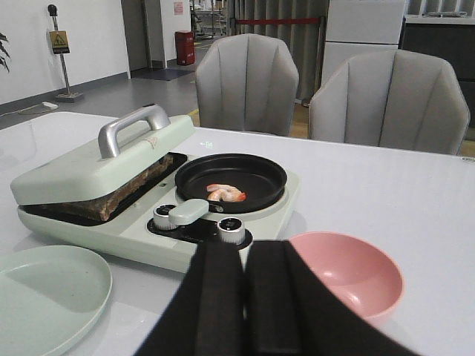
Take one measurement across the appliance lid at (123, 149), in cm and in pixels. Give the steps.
Real span ~ 25.7 cm
Edges: (31, 204), (182, 115)
Span in pixels = sqrt((182 - 31)**2 + (204 - 115)**2) = 175 px
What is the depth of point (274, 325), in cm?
7.8
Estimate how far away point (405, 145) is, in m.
1.216
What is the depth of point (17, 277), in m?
0.449
